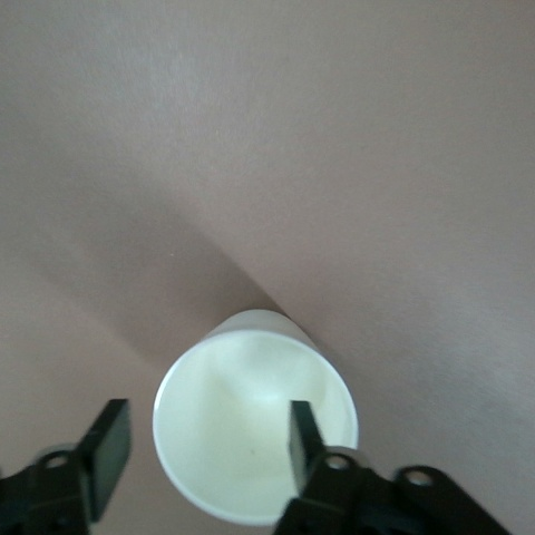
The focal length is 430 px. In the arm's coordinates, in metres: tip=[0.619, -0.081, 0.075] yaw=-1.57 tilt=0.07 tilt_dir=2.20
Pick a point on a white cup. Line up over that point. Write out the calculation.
White cup: pixel (223, 400)
Going straight down, the gripper lands at: (224, 365)
Offset right in the picture ≈ 0.000 m
Offset up in the picture ≈ -0.015 m
Picture right, in the arm's axes = (cos(yaw), sin(yaw)) = (cos(-1.57), sin(-1.57)) = (0.001, -1.000)
Picture up, in the arm's axes = (-sin(yaw), cos(yaw)) = (1.000, 0.001)
Move = offset right · picture right + offset up · picture up = 0.000 · (0.001, -1.000) + (-0.015) · (1.000, 0.001) = (-0.015, 0.000) m
New position = tip + move = (0.619, -0.081) + (-0.015, 0.000) = (0.604, -0.081) m
Length of the move = √((-0.015)² + 0.000²) = 0.015 m
Already lined up (within 0.02 m)? 0.015 < 0.02, so yes
